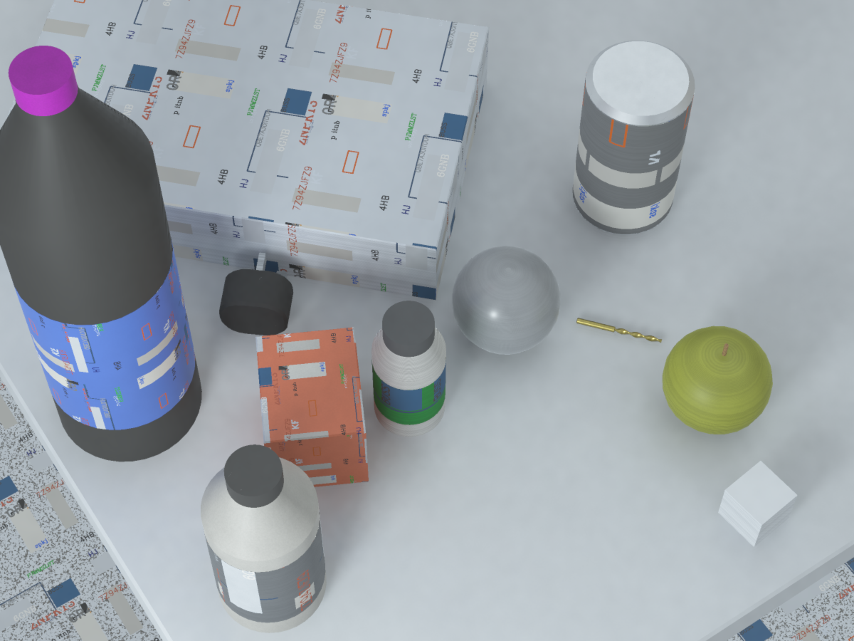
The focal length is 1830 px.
true distance the block at pixel (757, 503) to pixel (472, 58): 349 millimetres
the bottle at pixel (95, 264) depth: 926 millimetres
depth reading for the can at pixel (631, 136): 1099 millimetres
pixel (438, 243) depth value: 1122 millimetres
nearer to lens (the block at pixel (757, 503) / pixel (741, 68)): the block at pixel (757, 503)
real distance pixel (776, 514) to the bottle at pixel (95, 264): 415 millimetres
range to pixel (22, 96): 858 millimetres
pixel (435, 83) depth from viewpoint: 1184 millimetres
